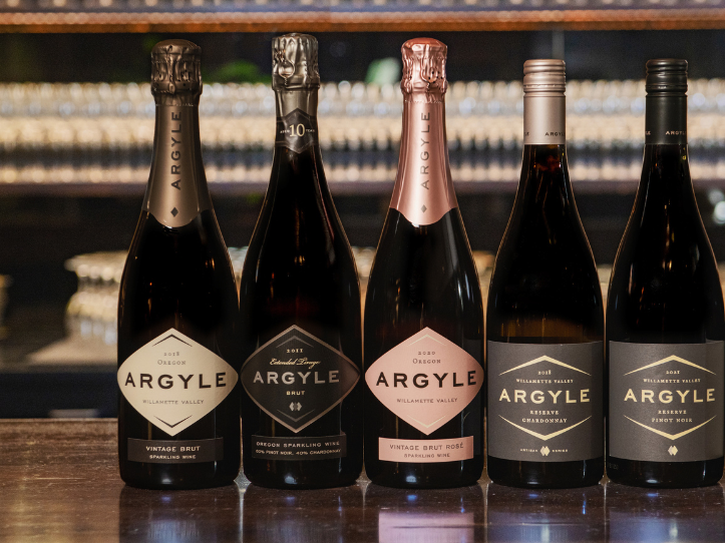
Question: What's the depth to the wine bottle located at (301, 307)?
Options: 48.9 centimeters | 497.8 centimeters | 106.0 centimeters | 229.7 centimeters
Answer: 106.0 centimeters

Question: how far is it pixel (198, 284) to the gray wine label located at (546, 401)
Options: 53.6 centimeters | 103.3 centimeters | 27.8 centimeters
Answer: 27.8 centimeters

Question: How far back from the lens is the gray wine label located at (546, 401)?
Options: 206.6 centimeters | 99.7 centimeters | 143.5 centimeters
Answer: 99.7 centimeters

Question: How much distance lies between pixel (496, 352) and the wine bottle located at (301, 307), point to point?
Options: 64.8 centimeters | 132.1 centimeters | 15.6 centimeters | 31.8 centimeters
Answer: 15.6 centimeters

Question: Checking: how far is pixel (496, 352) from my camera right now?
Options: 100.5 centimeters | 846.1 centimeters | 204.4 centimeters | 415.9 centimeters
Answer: 100.5 centimeters

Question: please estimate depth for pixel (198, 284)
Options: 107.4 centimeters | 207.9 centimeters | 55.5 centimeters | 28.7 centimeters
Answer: 107.4 centimeters

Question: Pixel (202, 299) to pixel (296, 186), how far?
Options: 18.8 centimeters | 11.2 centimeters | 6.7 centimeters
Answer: 11.2 centimeters

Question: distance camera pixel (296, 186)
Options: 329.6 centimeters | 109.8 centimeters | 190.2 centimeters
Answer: 109.8 centimeters

